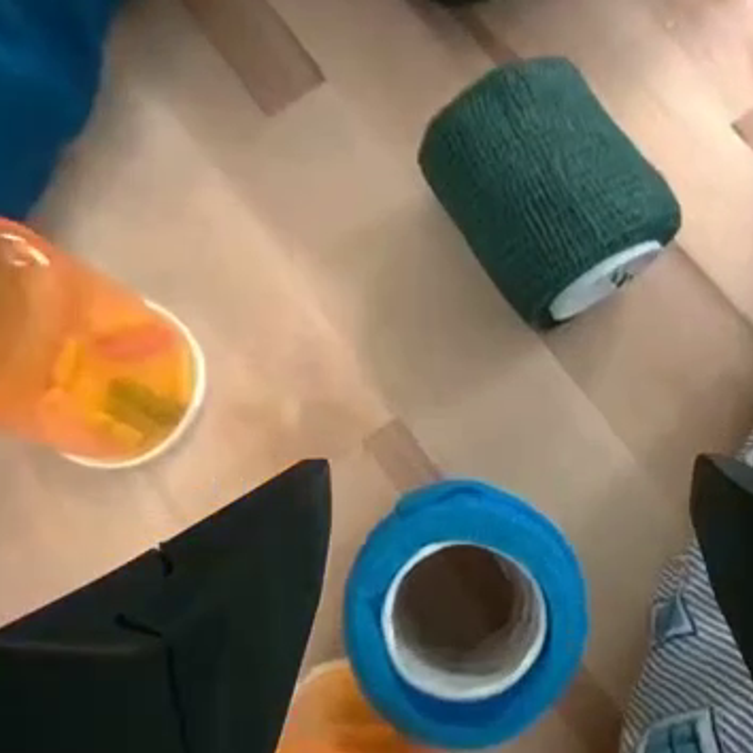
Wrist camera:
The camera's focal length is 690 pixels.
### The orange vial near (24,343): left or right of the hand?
left

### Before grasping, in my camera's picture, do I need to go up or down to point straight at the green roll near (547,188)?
up

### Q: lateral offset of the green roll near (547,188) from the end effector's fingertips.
right: 8 mm

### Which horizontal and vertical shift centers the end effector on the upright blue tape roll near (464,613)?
left: 11 mm; down: 61 mm

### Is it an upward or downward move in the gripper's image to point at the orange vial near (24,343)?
up

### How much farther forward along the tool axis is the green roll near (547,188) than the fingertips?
66 mm

